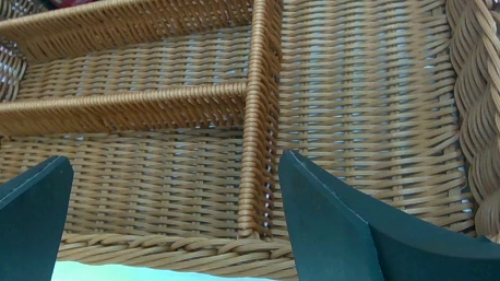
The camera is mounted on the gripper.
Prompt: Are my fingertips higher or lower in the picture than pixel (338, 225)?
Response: higher

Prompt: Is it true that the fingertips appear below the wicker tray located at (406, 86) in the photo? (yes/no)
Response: yes

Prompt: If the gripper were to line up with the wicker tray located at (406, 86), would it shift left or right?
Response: right

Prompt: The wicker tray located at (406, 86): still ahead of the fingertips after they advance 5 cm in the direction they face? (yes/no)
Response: yes

